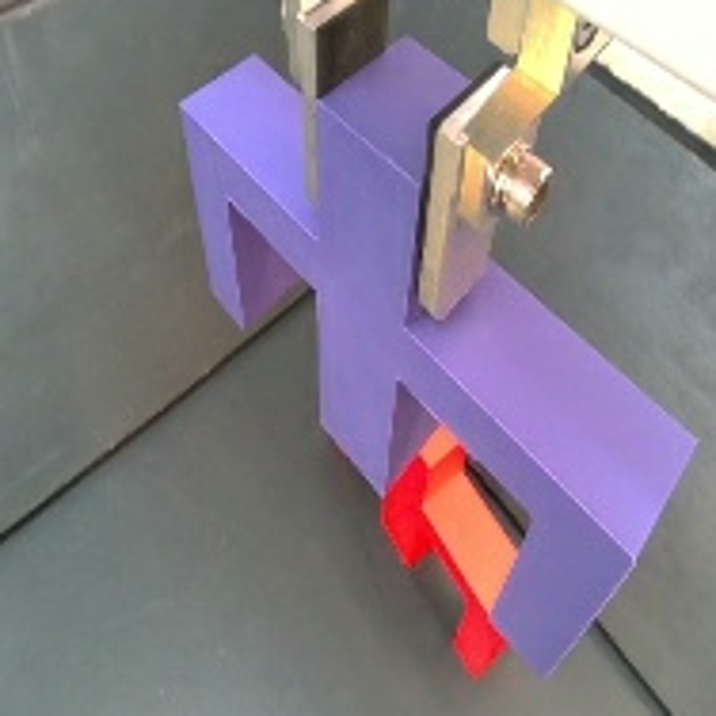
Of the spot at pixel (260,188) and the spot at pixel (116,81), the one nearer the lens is the spot at pixel (260,188).
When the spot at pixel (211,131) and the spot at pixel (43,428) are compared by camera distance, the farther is the spot at pixel (43,428).
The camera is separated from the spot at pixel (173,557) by 38 cm.
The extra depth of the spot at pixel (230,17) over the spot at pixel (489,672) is 7 cm.
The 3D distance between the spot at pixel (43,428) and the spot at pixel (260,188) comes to 28 cm.
